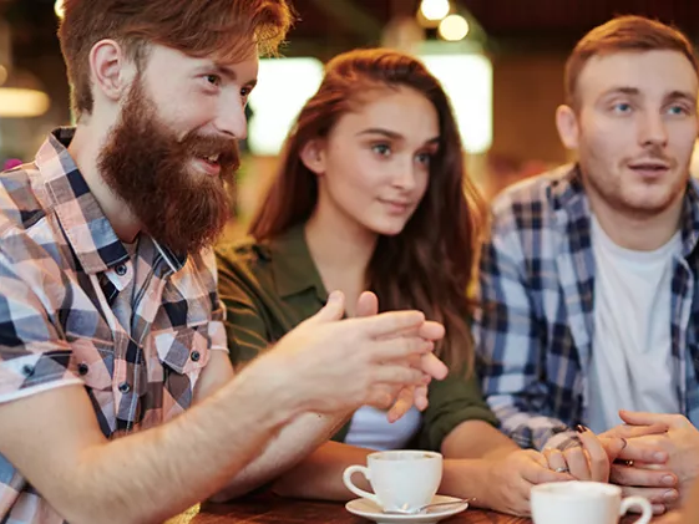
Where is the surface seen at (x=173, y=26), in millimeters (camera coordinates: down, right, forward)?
(-355, -264, 1636)

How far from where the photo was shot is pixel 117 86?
1.67 m

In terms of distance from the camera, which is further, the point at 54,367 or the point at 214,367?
the point at 214,367

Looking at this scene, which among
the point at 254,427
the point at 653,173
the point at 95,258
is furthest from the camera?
the point at 653,173

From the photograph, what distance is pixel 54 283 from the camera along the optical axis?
59.6 inches

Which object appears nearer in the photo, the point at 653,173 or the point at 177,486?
the point at 177,486

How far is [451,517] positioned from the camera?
1630mm

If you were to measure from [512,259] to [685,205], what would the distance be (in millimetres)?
426

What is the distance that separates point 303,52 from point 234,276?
8.90 meters

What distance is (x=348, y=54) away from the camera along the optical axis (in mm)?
2533

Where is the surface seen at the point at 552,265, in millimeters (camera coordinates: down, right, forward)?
(9, 480, 2520)

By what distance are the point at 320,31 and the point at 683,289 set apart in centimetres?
849

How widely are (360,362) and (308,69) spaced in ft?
28.2

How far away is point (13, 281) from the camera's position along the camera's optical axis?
1.44 m

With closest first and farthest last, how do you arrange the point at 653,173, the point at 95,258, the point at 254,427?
the point at 254,427 < the point at 95,258 < the point at 653,173

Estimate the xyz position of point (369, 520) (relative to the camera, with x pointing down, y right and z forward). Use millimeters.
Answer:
(388, 30, 1609)

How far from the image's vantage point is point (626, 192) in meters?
2.39

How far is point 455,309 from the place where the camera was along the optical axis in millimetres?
2467

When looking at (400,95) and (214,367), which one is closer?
(214,367)

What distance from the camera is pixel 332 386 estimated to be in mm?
1335

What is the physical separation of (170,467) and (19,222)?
0.41 meters

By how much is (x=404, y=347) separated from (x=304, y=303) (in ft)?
3.48

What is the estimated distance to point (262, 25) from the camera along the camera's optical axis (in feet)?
5.75
